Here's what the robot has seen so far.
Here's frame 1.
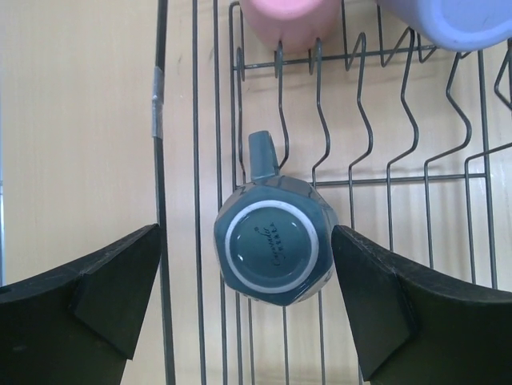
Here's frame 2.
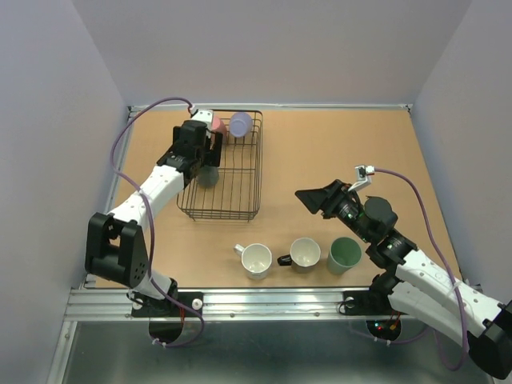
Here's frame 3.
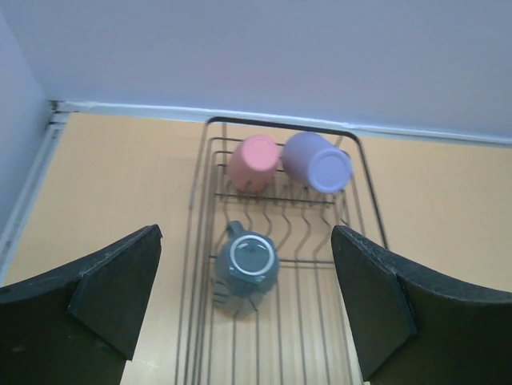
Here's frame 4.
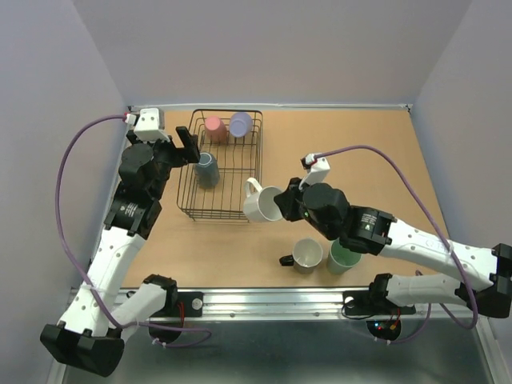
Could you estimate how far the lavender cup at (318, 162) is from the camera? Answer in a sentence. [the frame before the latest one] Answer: Along the camera's viewing axis, the lavender cup at (318, 162) is 15.8 inches out.
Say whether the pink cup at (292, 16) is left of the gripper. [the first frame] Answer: no
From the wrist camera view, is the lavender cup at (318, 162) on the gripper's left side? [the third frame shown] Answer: no
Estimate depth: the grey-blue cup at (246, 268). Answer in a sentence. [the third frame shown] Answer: The distance from the camera to the grey-blue cup at (246, 268) comes out to 13.1 inches.
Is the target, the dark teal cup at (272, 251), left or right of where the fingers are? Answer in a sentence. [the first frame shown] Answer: The dark teal cup at (272, 251) lies to the gripper's right.
